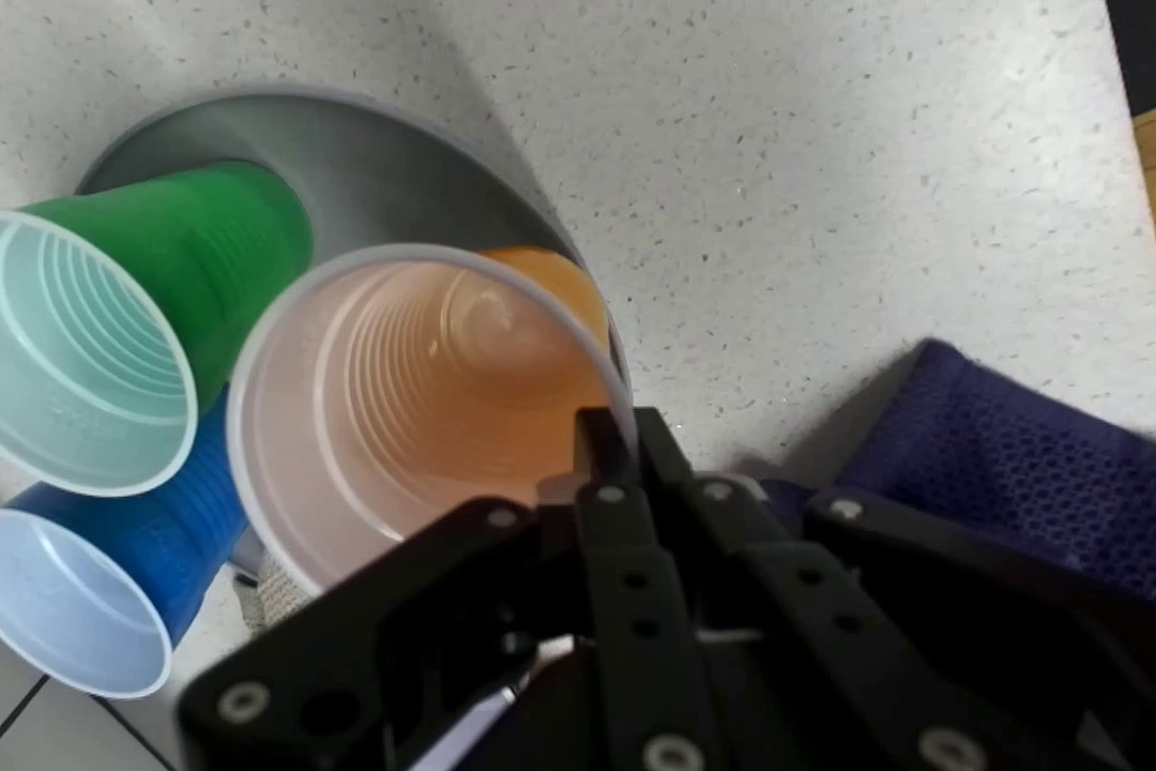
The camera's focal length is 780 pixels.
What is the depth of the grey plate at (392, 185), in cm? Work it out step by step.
Real size ≈ 17.1 cm
Edges: (142, 122), (576, 251)
Apparent size = √((576 - 142)² + (251 - 122)²) = 453 px
Distance from the camera = focal length · real size / apparent size = 780 · 17.1 / 453 = 29.4 cm
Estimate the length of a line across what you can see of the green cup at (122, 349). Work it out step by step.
Real size ≈ 8.8 cm
Edges: (92, 195), (149, 488)
Apparent size = √((149 - 92)² + (488 - 195)²) = 298 px
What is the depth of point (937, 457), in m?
0.284
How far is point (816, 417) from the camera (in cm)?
30.7
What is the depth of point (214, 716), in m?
0.082
